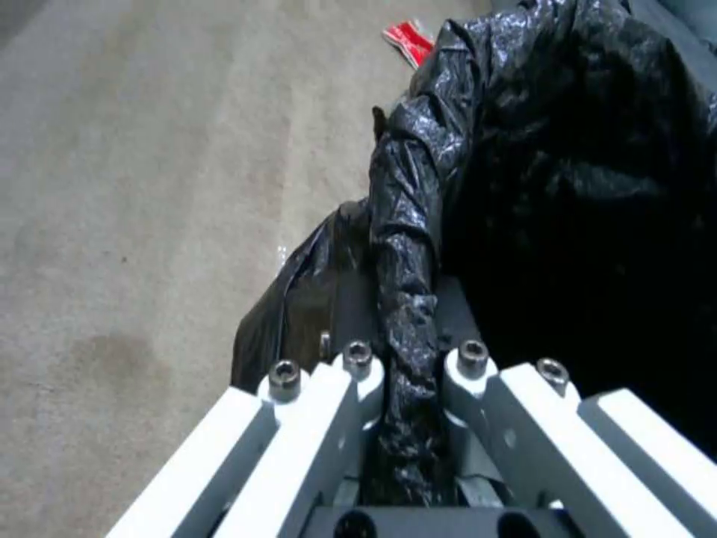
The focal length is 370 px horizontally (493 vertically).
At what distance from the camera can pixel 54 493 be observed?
0.363 m

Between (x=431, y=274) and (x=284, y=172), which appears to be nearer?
(x=431, y=274)

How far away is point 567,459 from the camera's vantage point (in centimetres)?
6.1

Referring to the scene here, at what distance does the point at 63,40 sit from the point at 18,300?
1.278 ft

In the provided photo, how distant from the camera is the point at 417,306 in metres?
0.098

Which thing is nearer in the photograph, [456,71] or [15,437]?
[456,71]

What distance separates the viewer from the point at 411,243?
0.105 m

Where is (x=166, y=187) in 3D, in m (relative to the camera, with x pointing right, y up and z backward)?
(-0.302, 0.094, -0.568)

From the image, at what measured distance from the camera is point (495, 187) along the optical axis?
17.5cm

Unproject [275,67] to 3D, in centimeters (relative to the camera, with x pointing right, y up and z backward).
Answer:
(-18.9, 33.4, -81.3)

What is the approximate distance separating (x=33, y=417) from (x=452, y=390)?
482 millimetres

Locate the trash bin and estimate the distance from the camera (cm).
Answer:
(568, 187), 17.9 cm

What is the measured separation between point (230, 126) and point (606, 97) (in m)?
0.642

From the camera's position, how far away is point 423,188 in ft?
0.370

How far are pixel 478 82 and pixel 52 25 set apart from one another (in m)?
0.797

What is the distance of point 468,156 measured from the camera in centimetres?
12.9

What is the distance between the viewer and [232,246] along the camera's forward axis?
1.857ft

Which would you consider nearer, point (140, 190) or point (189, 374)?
point (189, 374)
